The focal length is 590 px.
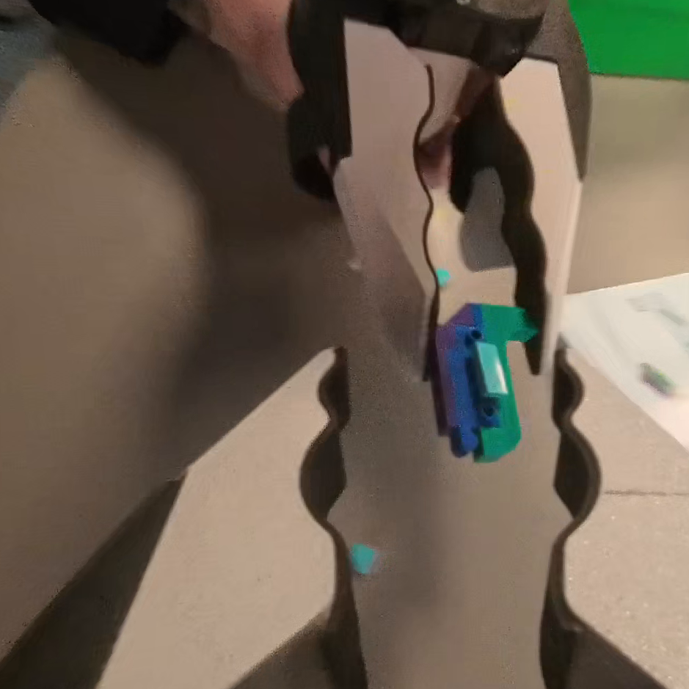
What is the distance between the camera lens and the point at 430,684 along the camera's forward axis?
184 millimetres

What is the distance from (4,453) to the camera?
0.650 feet

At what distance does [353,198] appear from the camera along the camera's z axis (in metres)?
0.171

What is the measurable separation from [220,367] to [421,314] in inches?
3.60

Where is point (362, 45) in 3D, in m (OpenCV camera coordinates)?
(0.008, -0.083, 0.178)

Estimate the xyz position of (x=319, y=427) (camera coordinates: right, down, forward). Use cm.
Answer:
(-0.3, 1.5, 10.6)

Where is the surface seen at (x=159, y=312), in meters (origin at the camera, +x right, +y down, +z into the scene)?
(-0.063, -0.010, 0.235)

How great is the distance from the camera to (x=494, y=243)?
0.213 meters

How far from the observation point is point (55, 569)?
7.23 inches

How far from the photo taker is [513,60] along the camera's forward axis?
19.8cm

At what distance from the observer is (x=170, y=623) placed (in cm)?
7.3

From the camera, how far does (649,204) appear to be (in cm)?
34.7

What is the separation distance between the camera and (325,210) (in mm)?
280
